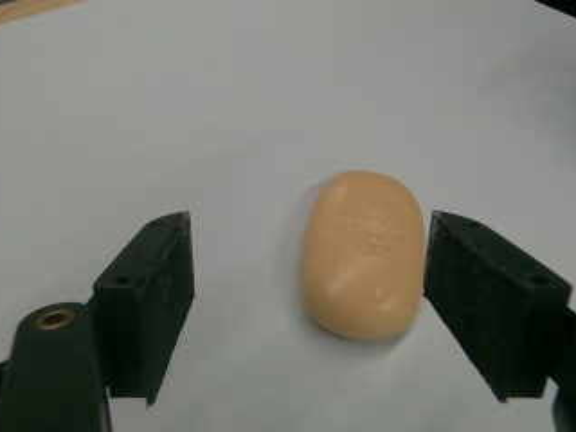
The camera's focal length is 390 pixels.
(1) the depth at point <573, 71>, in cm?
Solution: Point <573, 71> sits about 32.8 centimeters away.
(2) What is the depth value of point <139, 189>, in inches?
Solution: The camera is 8.6 inches from point <139, 189>.
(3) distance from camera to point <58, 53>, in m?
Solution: 0.286 meters or so.
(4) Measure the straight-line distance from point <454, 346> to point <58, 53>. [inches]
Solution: 12.9 inches
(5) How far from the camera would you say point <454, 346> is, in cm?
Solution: Around 18.2 centimeters.
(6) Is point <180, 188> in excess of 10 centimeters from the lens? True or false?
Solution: true
